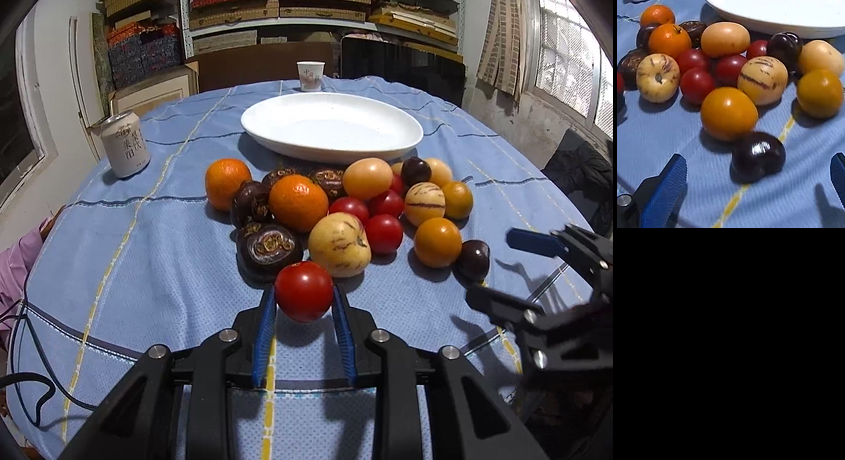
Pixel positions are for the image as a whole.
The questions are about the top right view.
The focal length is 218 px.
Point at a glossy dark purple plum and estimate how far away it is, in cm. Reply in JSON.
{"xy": [758, 157], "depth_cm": 12.1}
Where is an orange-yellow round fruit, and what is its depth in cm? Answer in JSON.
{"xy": [729, 113], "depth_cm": 13.6}
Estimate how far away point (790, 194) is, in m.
0.12
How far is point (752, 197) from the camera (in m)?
0.12
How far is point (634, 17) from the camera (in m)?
0.31
